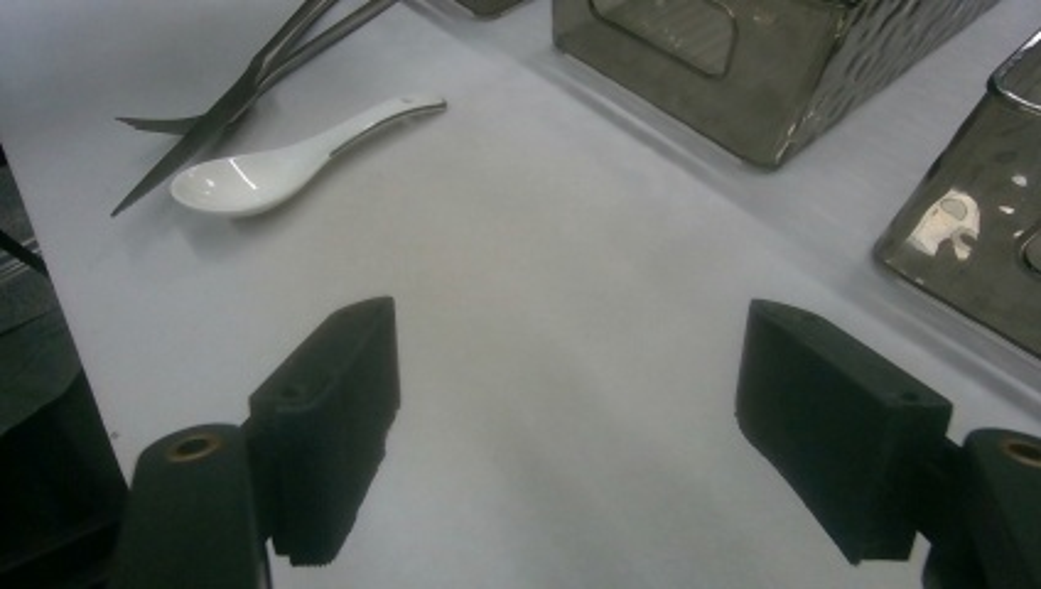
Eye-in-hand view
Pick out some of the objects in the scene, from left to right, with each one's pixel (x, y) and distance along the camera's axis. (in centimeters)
white spoon: [256, 182]; 23.8 cm
metal scissors: [276, 57]; 31.5 cm
gray plastic basket: [759, 79]; 21.1 cm
gray plastic basket: [968, 236]; 17.4 cm

